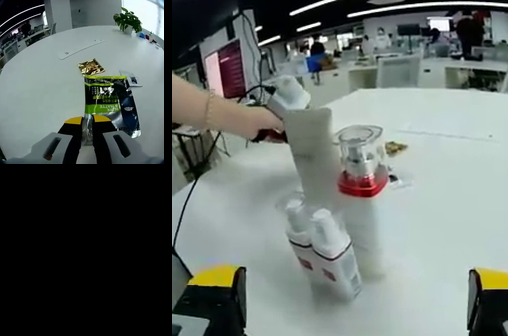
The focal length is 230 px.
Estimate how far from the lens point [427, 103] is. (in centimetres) 82.7 cm
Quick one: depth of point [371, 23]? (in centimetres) 493.1 cm
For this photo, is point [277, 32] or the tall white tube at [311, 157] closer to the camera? The tall white tube at [311, 157]
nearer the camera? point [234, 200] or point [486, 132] Point [234, 200]
